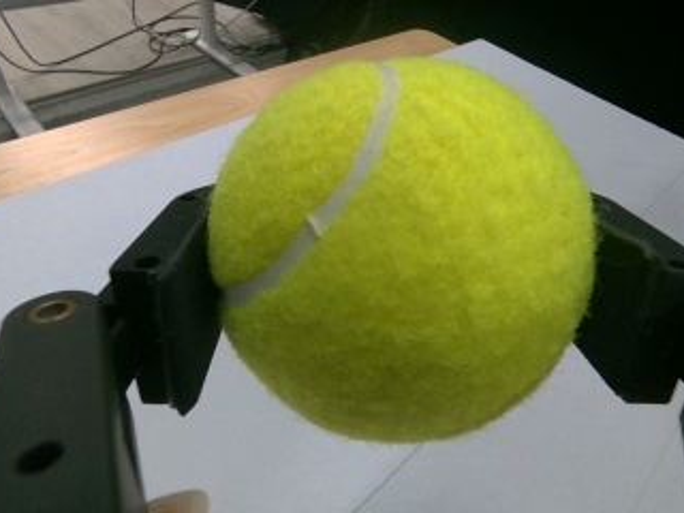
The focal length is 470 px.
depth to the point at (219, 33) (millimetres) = 2125
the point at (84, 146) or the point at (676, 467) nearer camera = point at (676, 467)
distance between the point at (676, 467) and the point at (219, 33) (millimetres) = 2319
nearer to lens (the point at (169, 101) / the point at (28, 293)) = point at (28, 293)
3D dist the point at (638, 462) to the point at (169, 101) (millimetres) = 482
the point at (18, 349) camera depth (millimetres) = 65
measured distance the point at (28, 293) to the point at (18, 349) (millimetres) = 246
